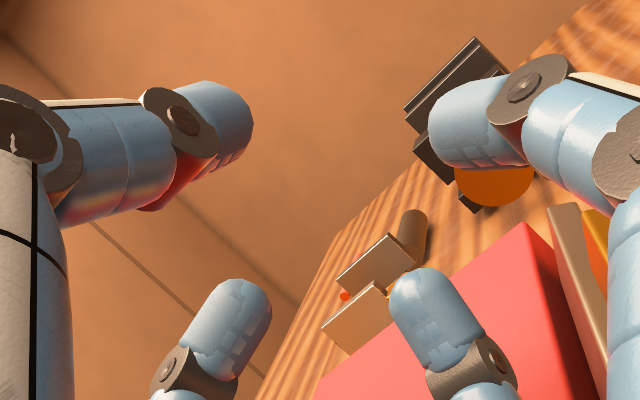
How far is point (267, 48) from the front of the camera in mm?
2386

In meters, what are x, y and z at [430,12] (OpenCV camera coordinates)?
(0.427, -0.725, 2.193)

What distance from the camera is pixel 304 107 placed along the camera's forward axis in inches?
96.06

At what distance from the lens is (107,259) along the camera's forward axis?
215.6 centimetres

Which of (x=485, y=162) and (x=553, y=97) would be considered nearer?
(x=553, y=97)

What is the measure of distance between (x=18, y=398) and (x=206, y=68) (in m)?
2.54

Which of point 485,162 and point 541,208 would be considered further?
point 541,208

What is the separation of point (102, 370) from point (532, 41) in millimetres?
1919

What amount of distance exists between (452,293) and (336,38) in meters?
2.27

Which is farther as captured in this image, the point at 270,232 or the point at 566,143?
the point at 270,232

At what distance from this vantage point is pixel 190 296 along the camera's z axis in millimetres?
2330

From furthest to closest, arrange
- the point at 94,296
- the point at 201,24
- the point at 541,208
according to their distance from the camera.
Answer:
1. the point at 201,24
2. the point at 94,296
3. the point at 541,208

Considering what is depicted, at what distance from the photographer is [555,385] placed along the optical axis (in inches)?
6.38

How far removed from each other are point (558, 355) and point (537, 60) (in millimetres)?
107

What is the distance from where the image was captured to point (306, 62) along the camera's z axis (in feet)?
7.78

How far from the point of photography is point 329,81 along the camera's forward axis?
7.795 feet

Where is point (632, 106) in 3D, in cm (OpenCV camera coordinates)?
(4.1, -1.2, 7.5)

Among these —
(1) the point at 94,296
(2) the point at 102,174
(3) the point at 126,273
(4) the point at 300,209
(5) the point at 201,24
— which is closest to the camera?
(2) the point at 102,174

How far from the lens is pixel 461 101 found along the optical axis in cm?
11.1

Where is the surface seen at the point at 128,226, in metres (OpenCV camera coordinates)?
(-0.796, 0.110, 2.358)

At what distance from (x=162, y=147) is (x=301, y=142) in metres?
2.42

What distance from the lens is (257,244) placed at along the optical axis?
107.58 inches

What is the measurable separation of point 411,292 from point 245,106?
62 millimetres
